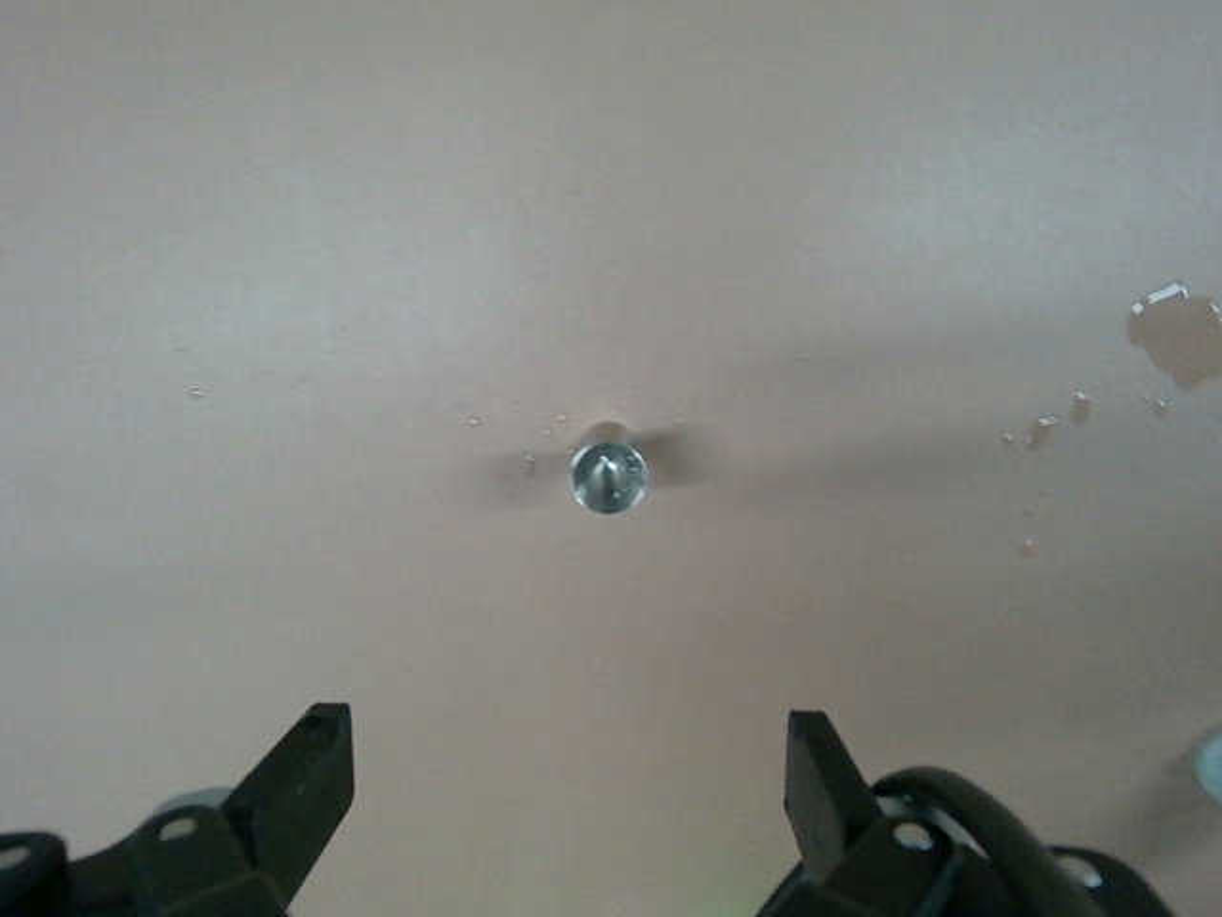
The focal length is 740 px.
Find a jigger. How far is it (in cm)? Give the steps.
Pixel: (611, 476)
Edge pixels: (571, 468), (648, 468)
Apparent size = 648 - 571 = 77 px
True size ≈ 4.9 cm
Depth = focal length · true size / apparent size = 740 · 4.9 / 77 = 47.1 cm
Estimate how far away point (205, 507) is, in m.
0.59
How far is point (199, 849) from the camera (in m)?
0.10
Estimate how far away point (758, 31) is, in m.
0.52
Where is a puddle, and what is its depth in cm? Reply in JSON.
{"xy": [1177, 329], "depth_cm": 56.7}
